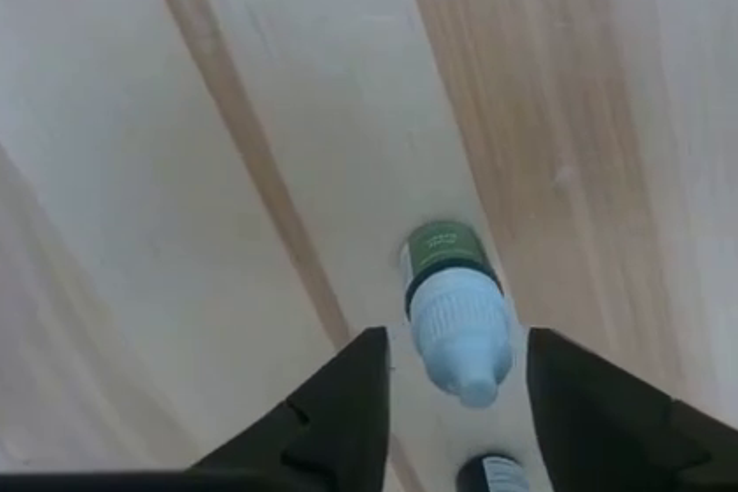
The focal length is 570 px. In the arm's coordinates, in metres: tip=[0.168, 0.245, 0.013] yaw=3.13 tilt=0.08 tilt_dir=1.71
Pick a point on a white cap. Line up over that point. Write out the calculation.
White cap: pixel (459, 308)
Going straight down, the gripper lands at: (459, 347)
Gap right in the picture ≈ -0.001 m
Gap up in the picture ≈ 0.009 m
Picture right, in the arm's axes = (cos(yaw), sin(yaw)) = (cos(3.13), sin(3.13)) = (-1.000, 0.012)
Picture up, in the arm's axes = (-sin(yaw), cos(yaw)) = (-0.012, -1.000)
Move = gap right × picture right + gap up × picture up = -0.001 × (-1.000, 0.012) + 0.009 × (-0.012, -1.000) = (0.001, -0.009) m
Target = tip + move = (0.168, 0.245) + (0.001, -0.009) = (0.169, 0.236) m
Distance to move = √(0.001² + (-0.009)²) = 0.009 m
Already lined up (within 0.02 m)? 0.009 < 0.02, so yes
